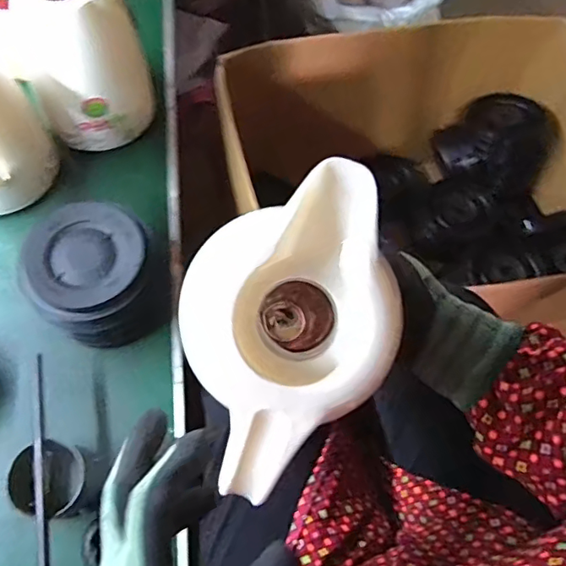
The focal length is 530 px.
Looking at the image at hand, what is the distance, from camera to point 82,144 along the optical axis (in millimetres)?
657

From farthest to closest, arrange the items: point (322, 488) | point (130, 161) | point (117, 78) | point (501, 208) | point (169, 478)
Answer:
point (501, 208)
point (130, 161)
point (117, 78)
point (322, 488)
point (169, 478)

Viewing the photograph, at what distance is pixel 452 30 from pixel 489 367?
779mm

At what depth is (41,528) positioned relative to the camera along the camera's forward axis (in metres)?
0.456

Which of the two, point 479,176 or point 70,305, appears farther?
point 479,176

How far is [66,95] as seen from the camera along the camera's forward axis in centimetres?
60.2

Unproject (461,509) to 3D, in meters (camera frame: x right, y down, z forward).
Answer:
(0.155, 0.197, 0.463)

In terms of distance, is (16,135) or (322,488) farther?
(16,135)

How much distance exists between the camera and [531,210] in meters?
1.142

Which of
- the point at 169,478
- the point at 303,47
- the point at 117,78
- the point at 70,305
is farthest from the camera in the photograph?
the point at 303,47

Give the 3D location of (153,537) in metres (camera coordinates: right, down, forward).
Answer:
(-0.064, 0.126, 0.256)

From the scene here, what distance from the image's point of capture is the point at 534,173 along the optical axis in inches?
43.99

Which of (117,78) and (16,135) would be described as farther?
(117,78)

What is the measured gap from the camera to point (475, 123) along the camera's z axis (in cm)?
101.6

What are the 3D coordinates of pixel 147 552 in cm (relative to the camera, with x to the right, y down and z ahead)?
(-6.6, 13.1, 25.2)

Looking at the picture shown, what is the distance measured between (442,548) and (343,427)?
0.450 feet

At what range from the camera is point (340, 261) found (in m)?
0.269

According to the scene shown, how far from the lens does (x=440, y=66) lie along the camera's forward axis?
1002 mm

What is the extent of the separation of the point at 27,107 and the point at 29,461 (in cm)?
38.0

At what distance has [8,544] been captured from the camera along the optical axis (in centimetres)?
48.9

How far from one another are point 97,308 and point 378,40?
72.5 centimetres

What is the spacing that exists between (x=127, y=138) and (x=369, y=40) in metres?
0.521

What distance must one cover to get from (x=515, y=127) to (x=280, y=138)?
1.474 ft
